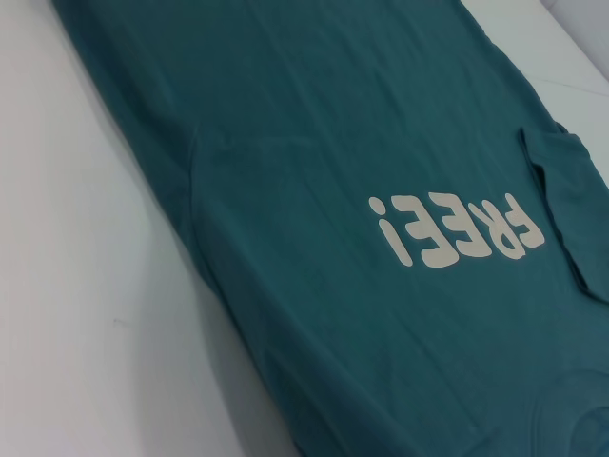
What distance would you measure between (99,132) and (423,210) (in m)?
0.21

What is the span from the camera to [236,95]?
353mm

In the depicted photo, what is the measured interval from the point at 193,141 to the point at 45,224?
0.311 ft

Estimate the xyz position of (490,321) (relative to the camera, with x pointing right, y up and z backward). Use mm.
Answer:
(115, -53, -350)

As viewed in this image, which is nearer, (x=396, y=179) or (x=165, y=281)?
(x=165, y=281)

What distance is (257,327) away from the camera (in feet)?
0.81

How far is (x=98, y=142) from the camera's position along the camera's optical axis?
277mm

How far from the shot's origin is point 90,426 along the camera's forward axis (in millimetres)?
201

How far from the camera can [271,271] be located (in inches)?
11.00

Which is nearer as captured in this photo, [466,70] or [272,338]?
[272,338]

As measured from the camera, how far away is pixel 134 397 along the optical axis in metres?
0.21

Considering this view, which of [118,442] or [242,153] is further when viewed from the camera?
[242,153]

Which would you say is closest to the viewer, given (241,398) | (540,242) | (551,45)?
(241,398)

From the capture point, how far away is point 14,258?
8.72 inches

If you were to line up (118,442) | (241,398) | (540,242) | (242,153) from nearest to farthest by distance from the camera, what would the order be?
(118,442) → (241,398) → (242,153) → (540,242)

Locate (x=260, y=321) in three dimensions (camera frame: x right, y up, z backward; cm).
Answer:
(-1.6, -3.8, -24.6)

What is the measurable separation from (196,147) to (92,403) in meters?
0.15

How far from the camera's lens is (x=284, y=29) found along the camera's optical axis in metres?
0.44

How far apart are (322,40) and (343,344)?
0.27 m

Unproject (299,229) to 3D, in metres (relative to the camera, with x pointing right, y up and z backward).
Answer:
(0.001, 0.001, -0.309)

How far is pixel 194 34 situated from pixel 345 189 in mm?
138

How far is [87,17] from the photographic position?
1.054 feet

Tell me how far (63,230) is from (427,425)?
18.4cm
